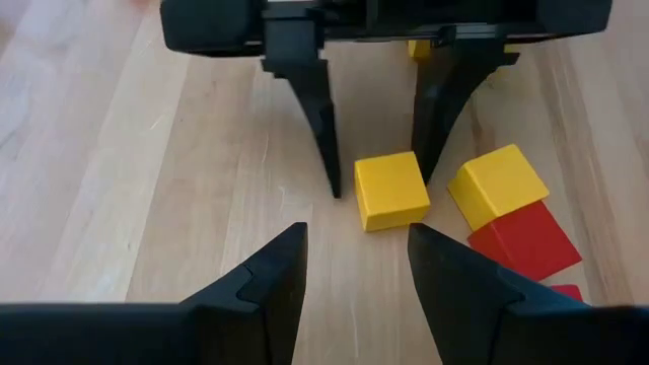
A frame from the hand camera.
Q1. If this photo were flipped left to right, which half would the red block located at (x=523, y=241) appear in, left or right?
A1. left

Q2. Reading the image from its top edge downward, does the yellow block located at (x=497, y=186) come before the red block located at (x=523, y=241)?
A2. yes

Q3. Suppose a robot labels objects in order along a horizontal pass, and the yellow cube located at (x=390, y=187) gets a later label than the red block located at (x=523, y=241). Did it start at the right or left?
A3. right

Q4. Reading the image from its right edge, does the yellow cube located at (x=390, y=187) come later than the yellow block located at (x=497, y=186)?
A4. yes

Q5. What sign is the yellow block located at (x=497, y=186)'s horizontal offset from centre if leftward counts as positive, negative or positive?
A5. negative

